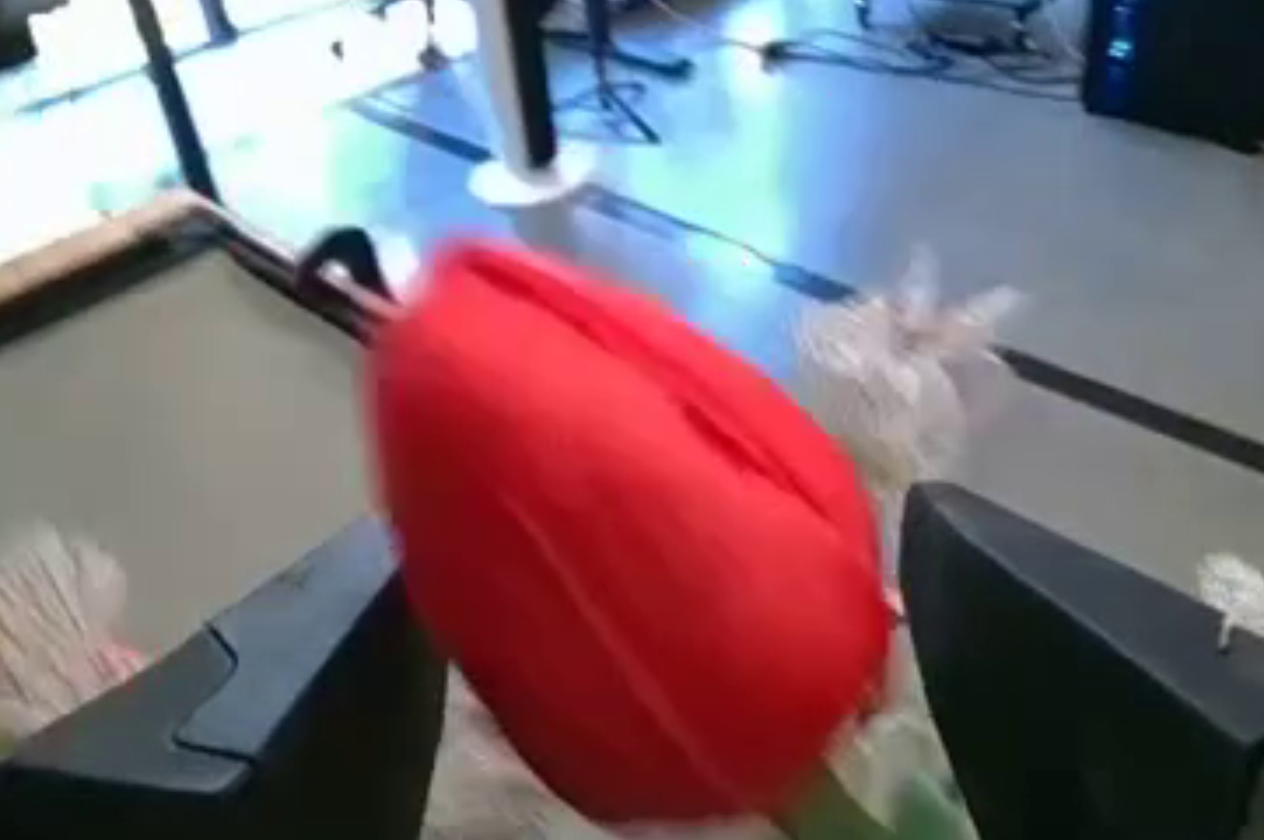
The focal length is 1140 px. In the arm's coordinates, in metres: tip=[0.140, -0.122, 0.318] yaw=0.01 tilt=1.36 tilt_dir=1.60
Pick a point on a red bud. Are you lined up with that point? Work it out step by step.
Red bud: pixel (628, 579)
Where the gripper would land if lowered straight down: (704, 528)
Gap right in the picture ≈ -0.006 m
Gap up in the picture ≈ -0.019 m
Picture right, in the arm's axes = (cos(yaw), sin(yaw)) = (cos(0.01), sin(0.01)) = (1.000, 0.010)
Picture up, in the arm's axes = (-sin(yaw), cos(yaw)) = (-0.010, 1.000)
Move = gap right × picture right + gap up × picture up = -0.006 × (1.000, 0.010) + (-0.019) × (-0.010, 1.000) = (-0.006, -0.019) m
Target = tip + move = (0.140, -0.122) + (-0.006, -0.019) = (0.134, -0.141) m
Length of the move = √((-0.006)² + (-0.019)²) = 0.01992 m
Lined up (within 0.02 m)? 0.01992 < 0.02, so yes
